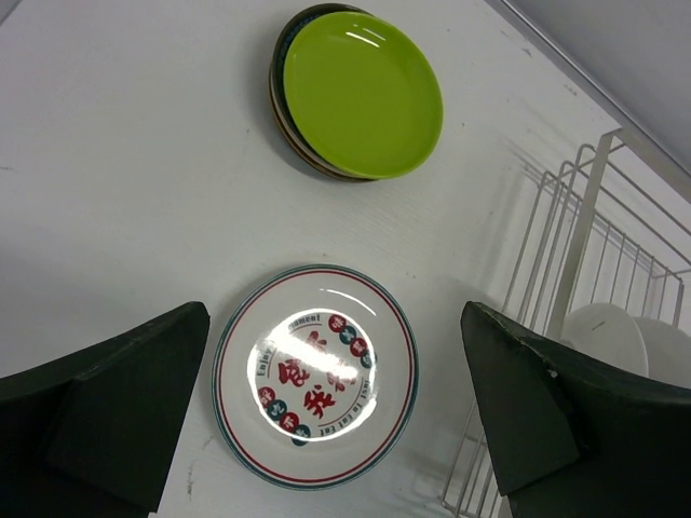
1. how far away is point (497, 36) from the red-character plate at pixel (315, 375)
[A] 84 centimetres
[B] 44 centimetres
B
2. Estimate the camera's range to point (241, 283).
[A] 8 centimetres
[B] 17 centimetres
[C] 34 centimetres
C
3. If you measured straight from point (172, 412) to point (241, 283) with a ruler, what would you get?
[A] 22 centimetres
[B] 10 centimetres
[C] 2 centimetres
[D] 5 centimetres
A
4. Which is nearer to us in this shot, the red-character plate at pixel (315, 375) or point (530, 358)?
[A] point (530, 358)
[B] the red-character plate at pixel (315, 375)
A
5. Which is the closer of the two, point (497, 36) or point (593, 171)?
[A] point (497, 36)
[B] point (593, 171)
B
6. Give the depth of point (172, 412) relative to the camera.
[A] 6 centimetres
[B] 25 centimetres
[C] 3 centimetres
[D] 12 centimetres
D
